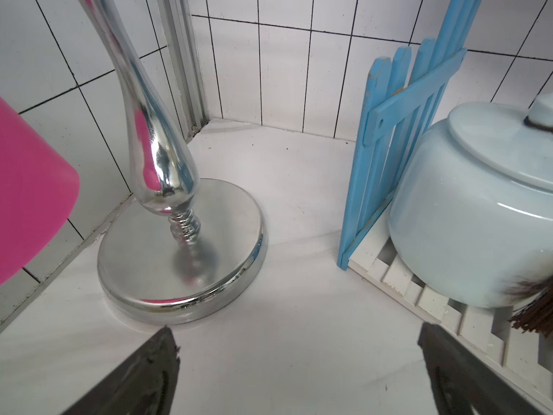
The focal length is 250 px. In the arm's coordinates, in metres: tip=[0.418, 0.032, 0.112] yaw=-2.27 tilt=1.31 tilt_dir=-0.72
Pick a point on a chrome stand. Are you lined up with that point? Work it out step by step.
Chrome stand: pixel (180, 261)
Spot straight below the gripper: (281, 400)
Offset right in the picture ~ -0.089 m
Offset up in the picture ~ 0.084 m
Picture right, in the arm's axes = (cos(yaw), sin(yaw)) = (cos(-2.27), sin(-2.27)) = (-0.644, -0.765)
Picture up, in the arm's axes = (-sin(yaw), cos(yaw)) = (0.765, -0.644)
Move = offset right * picture right + offset up * picture up = -0.089 * (-0.644, -0.765) + 0.084 * (0.765, -0.644) = (0.122, 0.014) m
Target = tip + move = (0.418, 0.032) + (0.122, 0.014) = (0.540, 0.046) m
Length of the move = sqrt(0.122**2 + 0.014**2) = 0.123 m
Lined up (within 0.02 m)? 0.123 >= 0.02, so no
